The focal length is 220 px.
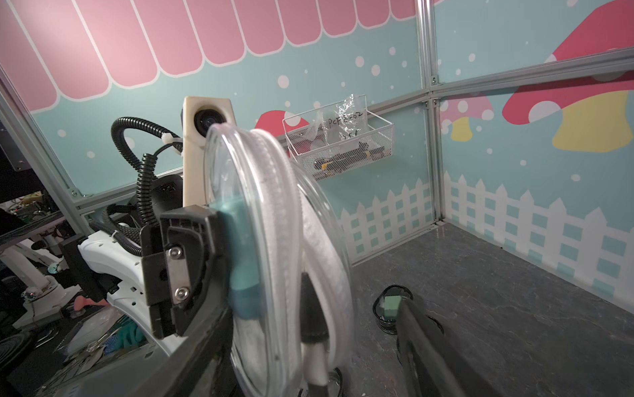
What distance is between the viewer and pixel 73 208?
1.694ft

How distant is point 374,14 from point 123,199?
810 millimetres

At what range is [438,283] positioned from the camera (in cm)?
59.8

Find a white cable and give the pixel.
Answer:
(317, 360)

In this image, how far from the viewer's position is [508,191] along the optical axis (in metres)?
0.622

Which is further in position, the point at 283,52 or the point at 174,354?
the point at 283,52

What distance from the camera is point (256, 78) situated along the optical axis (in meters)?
0.580

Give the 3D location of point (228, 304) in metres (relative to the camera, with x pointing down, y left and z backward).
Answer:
(0.035, 0.032, -0.081)

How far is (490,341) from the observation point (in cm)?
45.1

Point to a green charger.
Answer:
(391,306)

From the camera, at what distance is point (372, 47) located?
65.1 centimetres

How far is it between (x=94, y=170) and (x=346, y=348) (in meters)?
0.715

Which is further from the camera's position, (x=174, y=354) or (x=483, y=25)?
(x=483, y=25)

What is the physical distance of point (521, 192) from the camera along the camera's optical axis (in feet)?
1.931

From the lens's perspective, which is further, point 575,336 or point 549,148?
point 549,148

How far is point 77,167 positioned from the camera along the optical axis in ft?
1.684

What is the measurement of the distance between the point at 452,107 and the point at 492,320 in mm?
543

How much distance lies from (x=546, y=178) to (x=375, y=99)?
1.503 ft

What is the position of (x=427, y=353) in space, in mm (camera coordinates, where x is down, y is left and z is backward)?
(42, -32, -67)
